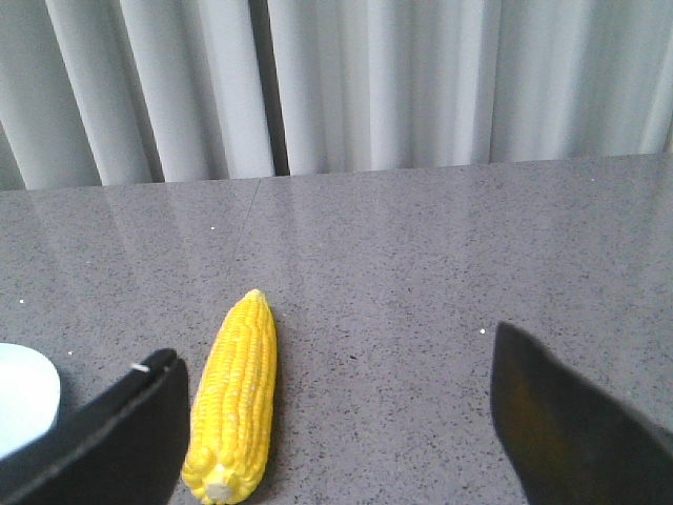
Where does the corn at (225, 462) sit, left or right, with respect to the gripper? Left
Moving forward 9.3 inches along where it's aimed, does the hand stay short of the corn at (225, 462)? Answer yes or no. No
